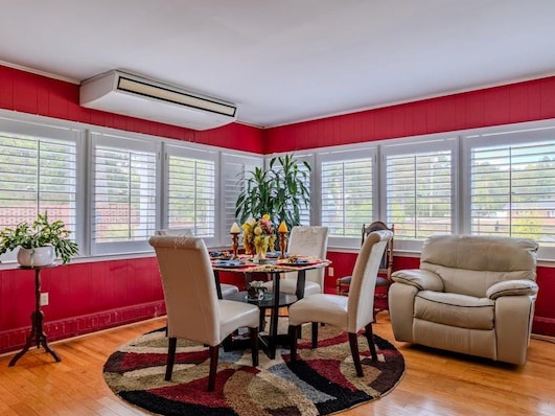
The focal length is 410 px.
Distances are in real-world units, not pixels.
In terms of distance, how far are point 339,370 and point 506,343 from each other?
1.29 meters

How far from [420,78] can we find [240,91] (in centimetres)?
186

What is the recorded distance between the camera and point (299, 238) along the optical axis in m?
4.54

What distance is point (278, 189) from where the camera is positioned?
5554mm

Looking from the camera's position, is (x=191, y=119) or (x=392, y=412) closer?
(x=392, y=412)

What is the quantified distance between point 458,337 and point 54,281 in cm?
363

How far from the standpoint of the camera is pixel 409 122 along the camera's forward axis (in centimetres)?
499

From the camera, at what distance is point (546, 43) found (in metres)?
3.33

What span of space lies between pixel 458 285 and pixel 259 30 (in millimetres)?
2879

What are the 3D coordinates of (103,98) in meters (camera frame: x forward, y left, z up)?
(3.85, 1.65, 1.04)

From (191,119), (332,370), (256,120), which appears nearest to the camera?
(332,370)

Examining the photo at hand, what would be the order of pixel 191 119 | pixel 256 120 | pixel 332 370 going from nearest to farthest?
1. pixel 332 370
2. pixel 191 119
3. pixel 256 120

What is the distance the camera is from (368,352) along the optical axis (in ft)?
11.5

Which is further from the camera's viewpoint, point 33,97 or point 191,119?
point 191,119

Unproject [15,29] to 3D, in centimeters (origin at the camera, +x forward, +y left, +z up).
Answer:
(291, 189, 128)

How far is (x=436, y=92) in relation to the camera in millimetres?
4677

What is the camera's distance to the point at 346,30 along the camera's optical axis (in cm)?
302

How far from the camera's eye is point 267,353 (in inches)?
134

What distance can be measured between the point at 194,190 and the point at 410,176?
8.62ft

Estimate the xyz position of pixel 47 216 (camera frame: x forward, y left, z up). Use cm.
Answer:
(377, 215, -8)

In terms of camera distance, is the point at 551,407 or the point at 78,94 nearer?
the point at 551,407

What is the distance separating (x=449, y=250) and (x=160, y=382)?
115 inches

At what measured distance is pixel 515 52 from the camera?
3.53 metres
